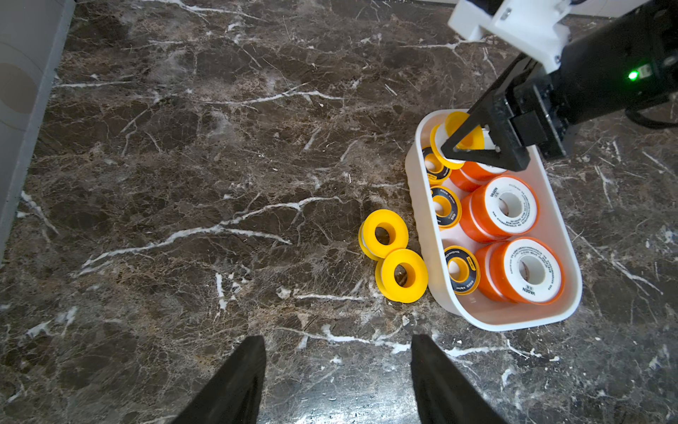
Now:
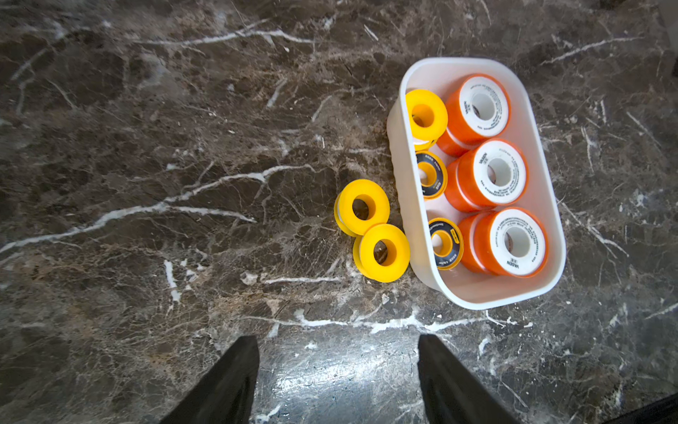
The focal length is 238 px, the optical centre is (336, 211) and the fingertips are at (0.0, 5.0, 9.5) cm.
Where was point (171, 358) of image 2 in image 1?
[214, 360]
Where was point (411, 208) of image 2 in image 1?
[427, 236]
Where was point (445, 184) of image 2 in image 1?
[459, 215]
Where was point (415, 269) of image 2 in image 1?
[433, 293]
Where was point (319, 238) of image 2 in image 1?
[344, 260]
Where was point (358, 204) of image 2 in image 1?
[380, 232]
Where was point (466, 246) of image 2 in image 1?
[482, 273]
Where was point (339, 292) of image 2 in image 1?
[362, 310]
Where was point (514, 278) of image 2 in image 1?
[531, 305]
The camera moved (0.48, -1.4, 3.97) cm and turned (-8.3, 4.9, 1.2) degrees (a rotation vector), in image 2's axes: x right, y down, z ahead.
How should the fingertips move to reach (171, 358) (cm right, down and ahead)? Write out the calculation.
Same point in image 1: (214, 360)
Lens distortion: small
Without the rotation = (214, 360) rotated by (8.3, -4.9, -1.2) degrees = (201, 324)
Shift in y = 324 - 358 = -34 px
Pixels from centre = 324 - 211 = 113 px
Depth = (focal length * move down - pixels from centre * move ahead) / shift = (238 * (-1.4) - 113 * 3.97) / (-34) = (-333.2 - 448.61) / (-34) = -781.81 / (-34) = 23.0 cm
Right of the camera: about -16.0 cm
Down from the camera: about 13.3 cm
Offset = (right, down, depth) - fingertips = (-16.0, 13.3, 23.0) - (0.0, 5.0, 9.5) = (-16.0, 8.3, 13.5) cm
Between the fingers? no
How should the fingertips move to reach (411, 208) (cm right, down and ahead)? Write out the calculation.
Same point in image 1: (427, 236)
Lens distortion: small
Without the rotation = (427, 236) rotated by (8.3, -4.9, -1.2) degrees = (404, 200)
Shift in y = 200 - 208 = -8 px, too small to triangulate
Estimated depth: about 25.0 cm
Right of the camera = (x - centre x) * depth / focal length = (411 - 336) * 25.0 / 238 = 7.9 cm
Down from the camera = (y - centre y) * depth / focal length = (208 - 211) * 25.0 / 238 = -0.3 cm
Offset = (right, down, depth) - fingertips = (7.9, -0.3, 25.0) - (0.0, 5.0, 9.5) = (7.9, -5.3, 15.5) cm
Between the fingers? no
